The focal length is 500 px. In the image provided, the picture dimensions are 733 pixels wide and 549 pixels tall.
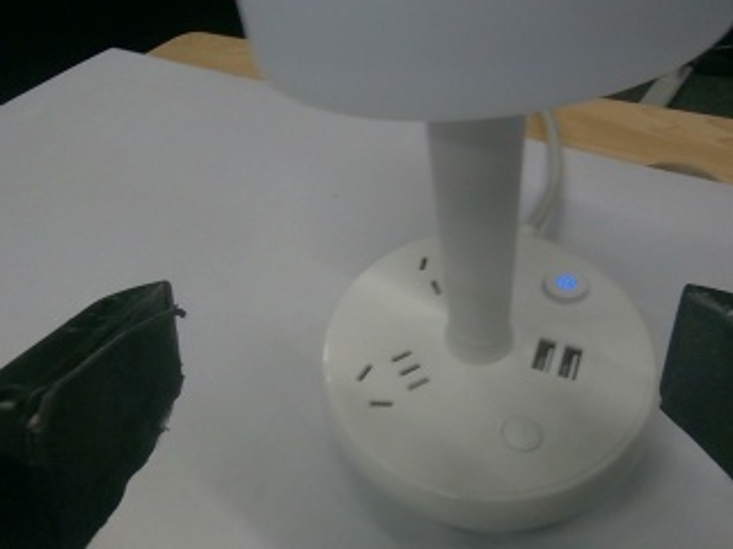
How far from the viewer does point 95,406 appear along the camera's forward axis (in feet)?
0.213

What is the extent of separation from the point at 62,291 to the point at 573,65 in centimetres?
28.7

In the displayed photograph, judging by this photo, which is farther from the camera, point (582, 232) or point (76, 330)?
point (582, 232)

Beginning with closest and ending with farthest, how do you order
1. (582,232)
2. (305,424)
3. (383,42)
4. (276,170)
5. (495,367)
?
(383,42) < (495,367) < (305,424) < (582,232) < (276,170)

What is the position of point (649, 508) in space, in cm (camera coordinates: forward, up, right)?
(15.9, -7.6, 9.1)

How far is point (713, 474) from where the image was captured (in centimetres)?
16.4

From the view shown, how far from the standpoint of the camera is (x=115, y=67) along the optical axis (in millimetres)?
489

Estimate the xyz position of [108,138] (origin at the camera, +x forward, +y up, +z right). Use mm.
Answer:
(390, 107, -202)

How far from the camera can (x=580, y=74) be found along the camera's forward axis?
0.222 ft

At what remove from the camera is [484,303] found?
0.501 feet

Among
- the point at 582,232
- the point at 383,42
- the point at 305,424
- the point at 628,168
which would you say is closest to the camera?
the point at 383,42

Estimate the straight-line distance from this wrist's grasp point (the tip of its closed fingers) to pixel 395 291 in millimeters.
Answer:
87

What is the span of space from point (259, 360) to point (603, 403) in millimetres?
139

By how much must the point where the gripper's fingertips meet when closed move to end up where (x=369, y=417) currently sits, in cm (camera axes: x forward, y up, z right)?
(5.3, -4.1, -0.8)

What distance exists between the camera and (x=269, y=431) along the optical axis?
0.199 metres

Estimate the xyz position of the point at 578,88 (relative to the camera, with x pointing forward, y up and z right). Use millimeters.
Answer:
(69, 26, 29)

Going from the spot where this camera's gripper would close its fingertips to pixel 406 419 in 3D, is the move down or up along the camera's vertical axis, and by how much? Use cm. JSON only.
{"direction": "down", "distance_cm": 4.1}

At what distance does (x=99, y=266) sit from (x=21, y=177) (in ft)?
0.492

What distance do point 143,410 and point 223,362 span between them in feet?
0.508

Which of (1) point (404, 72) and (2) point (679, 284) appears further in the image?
(2) point (679, 284)

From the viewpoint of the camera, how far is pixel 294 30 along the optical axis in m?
0.078

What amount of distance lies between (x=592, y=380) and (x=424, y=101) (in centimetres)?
12.5

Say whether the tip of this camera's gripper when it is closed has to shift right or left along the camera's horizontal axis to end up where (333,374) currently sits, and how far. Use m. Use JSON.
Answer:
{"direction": "left", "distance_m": 0.021}

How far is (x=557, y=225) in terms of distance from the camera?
0.831ft

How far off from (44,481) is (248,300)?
193 millimetres

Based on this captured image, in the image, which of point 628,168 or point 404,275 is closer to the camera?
point 404,275

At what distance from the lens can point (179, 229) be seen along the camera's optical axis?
0.297 m
